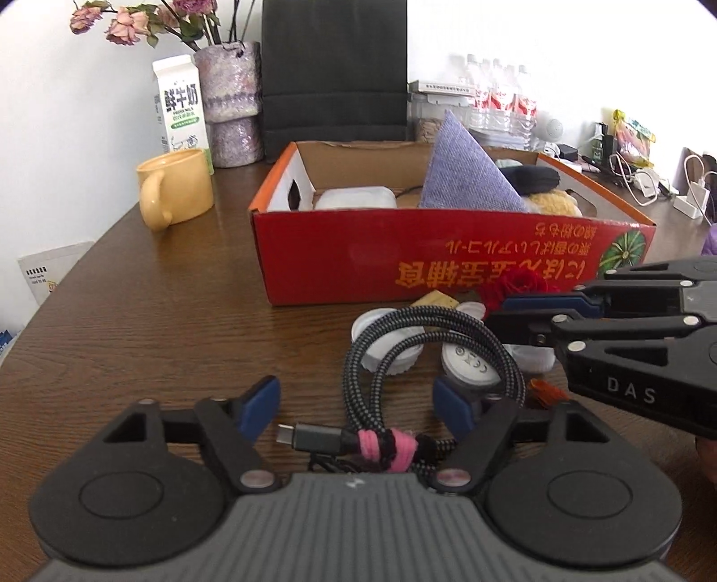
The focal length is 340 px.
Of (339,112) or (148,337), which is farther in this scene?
(339,112)

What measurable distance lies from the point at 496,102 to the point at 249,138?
501 millimetres

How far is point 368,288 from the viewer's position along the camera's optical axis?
219 mm

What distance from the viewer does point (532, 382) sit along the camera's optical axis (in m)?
0.159

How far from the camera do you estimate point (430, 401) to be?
16.6 cm

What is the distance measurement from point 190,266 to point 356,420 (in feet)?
0.723

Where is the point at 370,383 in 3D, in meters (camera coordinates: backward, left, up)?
(-0.176, -0.007, -0.045)

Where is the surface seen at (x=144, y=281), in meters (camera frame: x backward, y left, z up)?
(-0.259, 0.192, 0.015)

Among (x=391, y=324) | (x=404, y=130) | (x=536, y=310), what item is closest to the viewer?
(x=536, y=310)

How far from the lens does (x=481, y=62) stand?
1.740 ft

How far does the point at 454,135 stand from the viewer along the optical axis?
0.228m

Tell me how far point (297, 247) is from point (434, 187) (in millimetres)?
117

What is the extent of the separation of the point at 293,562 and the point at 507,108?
765 mm

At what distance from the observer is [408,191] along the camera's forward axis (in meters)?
0.402

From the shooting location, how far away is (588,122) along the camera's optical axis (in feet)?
2.051

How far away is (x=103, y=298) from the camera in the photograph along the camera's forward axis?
0.792 feet

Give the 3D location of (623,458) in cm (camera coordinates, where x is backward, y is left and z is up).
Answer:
(-5.0, -6.0, -3.6)

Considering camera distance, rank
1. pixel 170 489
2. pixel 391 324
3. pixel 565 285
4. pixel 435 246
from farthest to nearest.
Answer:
1. pixel 565 285
2. pixel 435 246
3. pixel 391 324
4. pixel 170 489

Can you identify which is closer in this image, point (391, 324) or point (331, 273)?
point (391, 324)

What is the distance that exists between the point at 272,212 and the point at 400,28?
48.9 cm

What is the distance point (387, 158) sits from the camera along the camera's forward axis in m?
0.377

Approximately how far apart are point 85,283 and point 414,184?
40.0 centimetres
